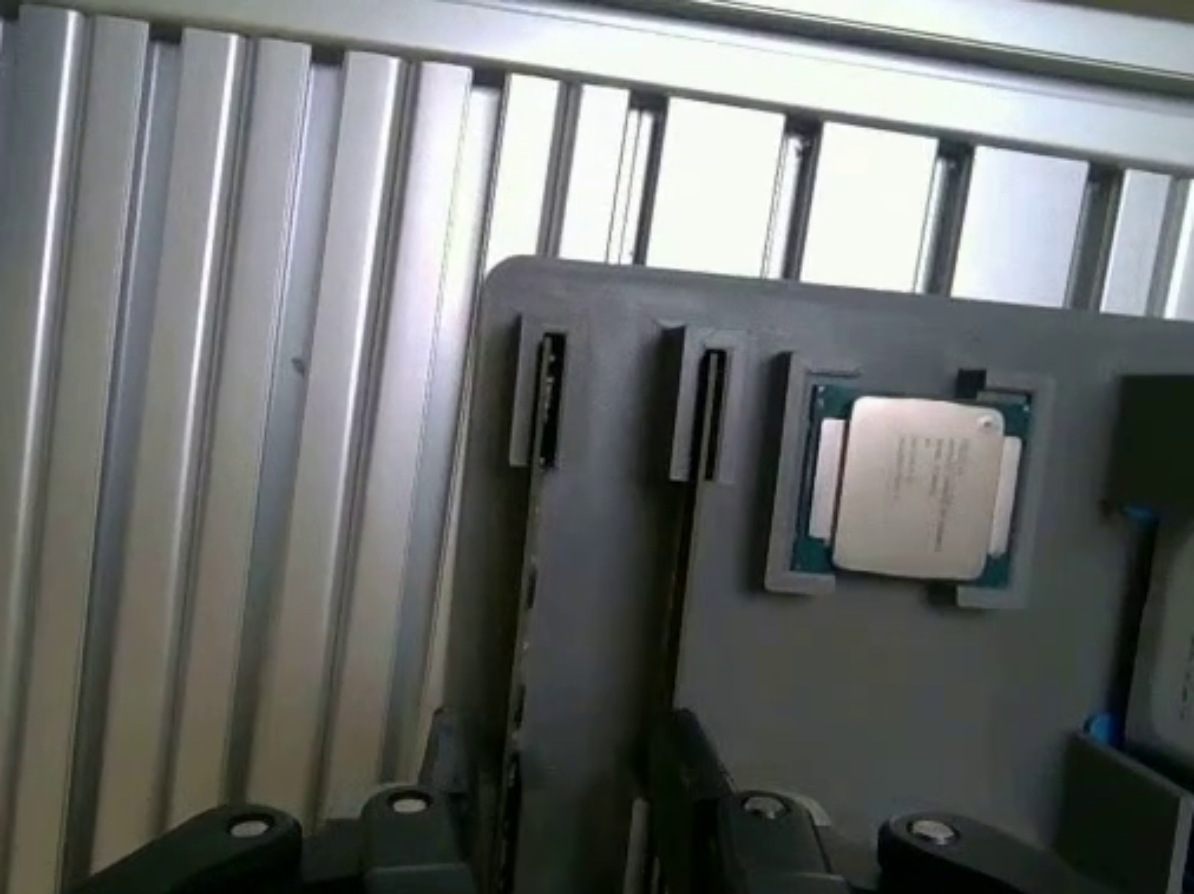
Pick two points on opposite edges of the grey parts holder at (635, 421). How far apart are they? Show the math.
True size ≈ 17.2 cm
Opposite edges: (455, 588), (1123, 651)
Size in pixels = √((1123 − 455)² + (651 − 588)²) = 671 px
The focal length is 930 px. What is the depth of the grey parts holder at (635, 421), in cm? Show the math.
Distance = focal length × true size / size in pixels = 930 × 17.2 / 671 = 23.8 cm
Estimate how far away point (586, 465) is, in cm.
23.0
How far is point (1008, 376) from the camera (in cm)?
22.0
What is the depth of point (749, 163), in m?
0.234
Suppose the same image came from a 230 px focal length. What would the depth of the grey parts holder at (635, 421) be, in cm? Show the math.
Distance = focal length × true size / size in pixels = 230 × 17.2 / 671 = 5.9 cm
